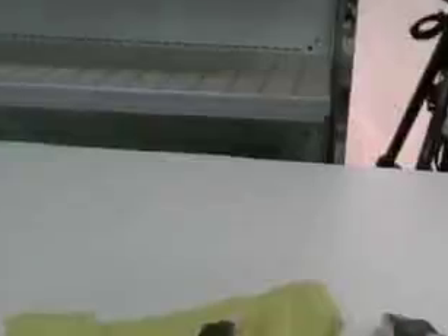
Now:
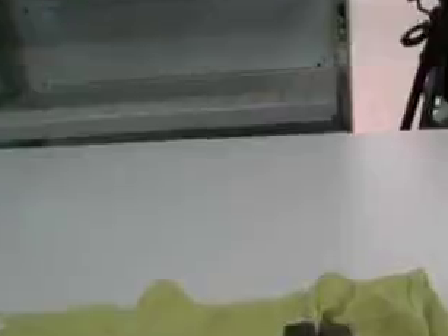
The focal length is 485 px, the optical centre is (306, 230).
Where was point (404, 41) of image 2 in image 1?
[414, 32]
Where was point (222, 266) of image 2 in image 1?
out of view
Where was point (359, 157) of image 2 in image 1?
[378, 219]
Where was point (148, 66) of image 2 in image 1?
[105, 24]
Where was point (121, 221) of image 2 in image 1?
out of view
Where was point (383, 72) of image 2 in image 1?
[384, 65]
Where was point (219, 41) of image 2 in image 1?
[194, 5]
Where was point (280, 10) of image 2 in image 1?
out of view
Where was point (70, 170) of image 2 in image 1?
out of view
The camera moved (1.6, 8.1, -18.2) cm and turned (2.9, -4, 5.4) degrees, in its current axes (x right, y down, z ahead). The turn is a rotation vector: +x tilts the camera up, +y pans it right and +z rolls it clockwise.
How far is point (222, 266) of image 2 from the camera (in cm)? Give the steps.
Same point in image 1: out of view, so can't triangulate
Depth by eye ≈ 33.5 cm
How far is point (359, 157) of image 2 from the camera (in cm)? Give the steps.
Same point in image 1: (378, 219)
Lens distortion: small
With the camera's turn undone = (378, 219) rotated by (-2.9, 4, -5.4) degrees = (413, 235)
Shift in y = 235 - 157 = 78 px
Pixels from centre = 235 - 230 = 5 px
Depth = (focal length * move down - pixels from centre * move ahead) / shift = (485 * 8.1 - 5 * (-18.2)) / 78 = (3928.5 - (-91)) / 78 = 4019.5 / 78 = 51.5 cm
